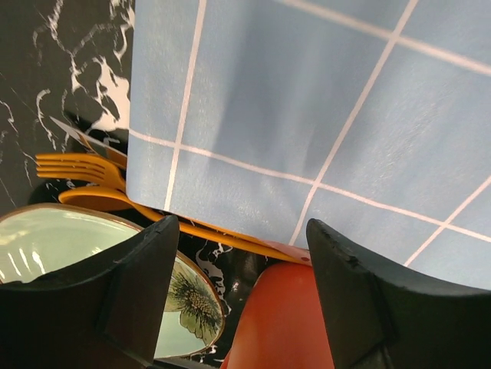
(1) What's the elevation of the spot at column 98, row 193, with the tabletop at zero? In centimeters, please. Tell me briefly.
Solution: It's 2 cm up.
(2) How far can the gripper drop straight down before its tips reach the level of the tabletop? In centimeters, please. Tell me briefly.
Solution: The tips are 4 cm up.
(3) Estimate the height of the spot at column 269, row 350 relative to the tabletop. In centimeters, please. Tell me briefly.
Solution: It's 7 cm up.
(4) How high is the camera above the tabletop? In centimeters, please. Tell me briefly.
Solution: The camera is at 15 cm.
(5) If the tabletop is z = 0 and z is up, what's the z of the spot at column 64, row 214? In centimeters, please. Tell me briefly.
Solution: It's 2 cm up.
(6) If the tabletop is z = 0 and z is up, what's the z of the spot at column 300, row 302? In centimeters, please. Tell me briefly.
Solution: Its height is 4 cm.
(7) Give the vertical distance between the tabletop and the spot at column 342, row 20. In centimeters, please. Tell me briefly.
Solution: Its height is 0 cm.
